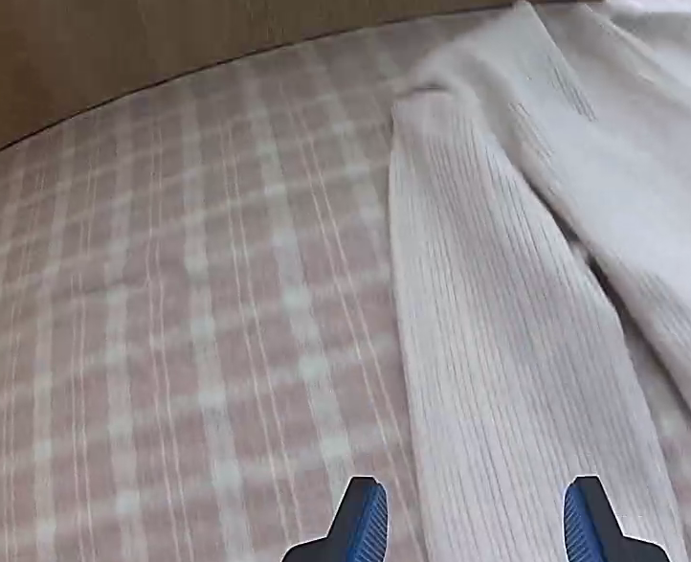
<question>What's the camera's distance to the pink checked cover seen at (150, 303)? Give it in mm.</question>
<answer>around 301 mm</answer>
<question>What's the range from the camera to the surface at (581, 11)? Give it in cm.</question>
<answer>around 42.3 cm</answer>
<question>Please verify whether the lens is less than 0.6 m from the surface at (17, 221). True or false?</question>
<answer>true</answer>
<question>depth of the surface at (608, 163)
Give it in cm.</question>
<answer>around 31.1 cm</answer>
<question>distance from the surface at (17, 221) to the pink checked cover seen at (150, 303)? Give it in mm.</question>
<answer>around 156 mm</answer>
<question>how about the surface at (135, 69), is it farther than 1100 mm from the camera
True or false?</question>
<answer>false</answer>
